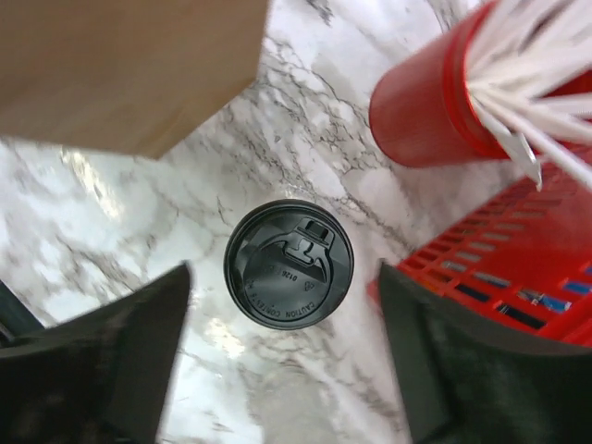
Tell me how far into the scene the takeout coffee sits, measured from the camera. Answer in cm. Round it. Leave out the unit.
24
